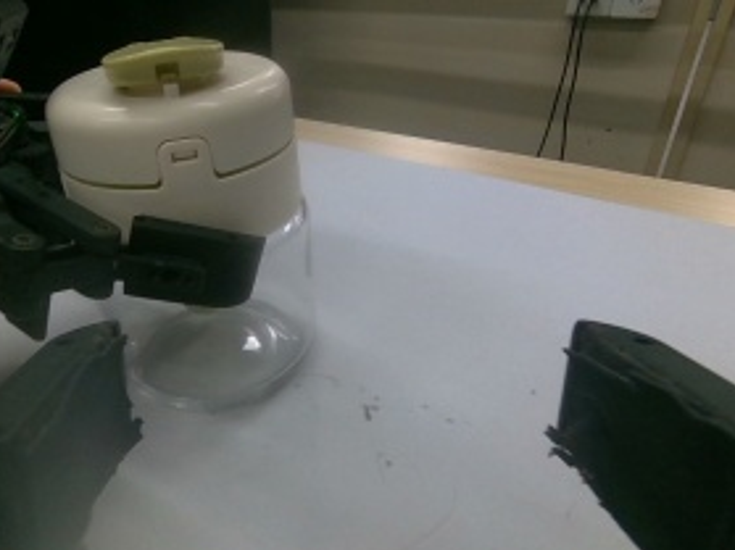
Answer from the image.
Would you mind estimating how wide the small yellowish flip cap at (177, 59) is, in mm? 12
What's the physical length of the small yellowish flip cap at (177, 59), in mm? 31
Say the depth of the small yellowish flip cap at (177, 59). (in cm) 15.4
